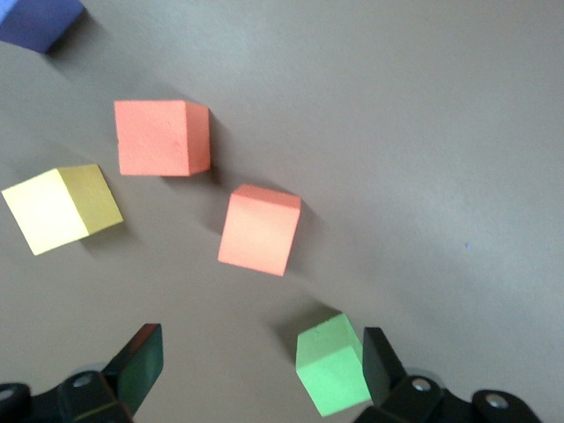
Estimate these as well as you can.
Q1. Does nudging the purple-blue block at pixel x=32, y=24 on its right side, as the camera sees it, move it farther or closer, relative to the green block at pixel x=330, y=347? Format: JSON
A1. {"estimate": "farther"}

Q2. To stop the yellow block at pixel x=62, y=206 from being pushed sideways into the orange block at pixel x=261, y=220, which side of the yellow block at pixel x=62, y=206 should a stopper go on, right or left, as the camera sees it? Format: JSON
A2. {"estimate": "right"}

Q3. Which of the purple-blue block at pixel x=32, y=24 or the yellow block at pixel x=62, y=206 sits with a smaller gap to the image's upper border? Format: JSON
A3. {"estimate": "the purple-blue block"}

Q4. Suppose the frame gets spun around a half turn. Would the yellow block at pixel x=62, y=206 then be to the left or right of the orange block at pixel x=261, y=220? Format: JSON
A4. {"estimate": "right"}

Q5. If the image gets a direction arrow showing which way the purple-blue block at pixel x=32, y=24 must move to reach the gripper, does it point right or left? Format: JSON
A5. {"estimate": "right"}

